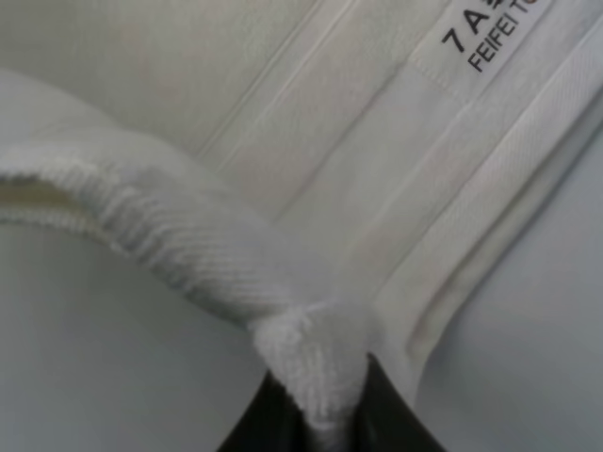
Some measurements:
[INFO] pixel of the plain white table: column 85, row 358
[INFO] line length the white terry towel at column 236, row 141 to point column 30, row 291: 3.9in
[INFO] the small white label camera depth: 8.7in
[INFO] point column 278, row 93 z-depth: 8.6in
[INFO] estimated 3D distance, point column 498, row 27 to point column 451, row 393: 5.6in
